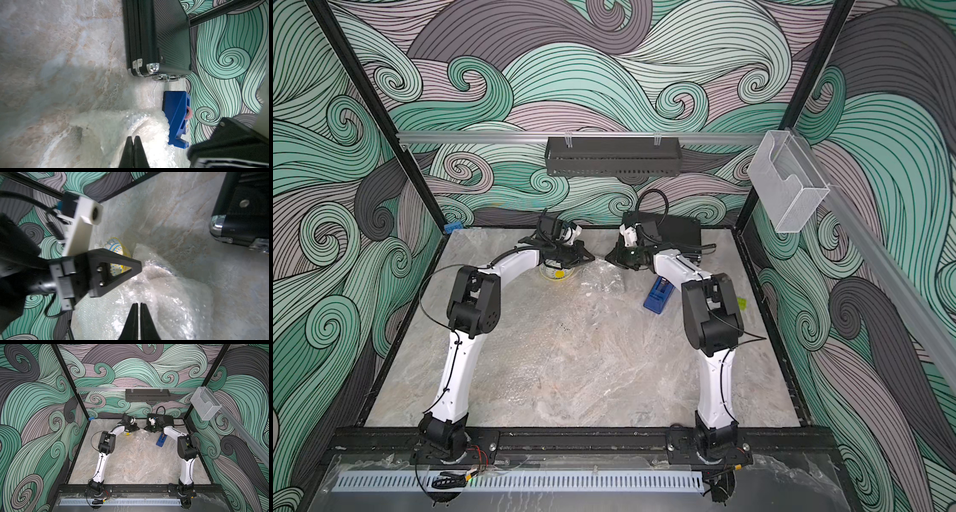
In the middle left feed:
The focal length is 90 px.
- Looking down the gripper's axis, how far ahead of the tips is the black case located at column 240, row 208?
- 36mm
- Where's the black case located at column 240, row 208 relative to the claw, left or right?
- Right
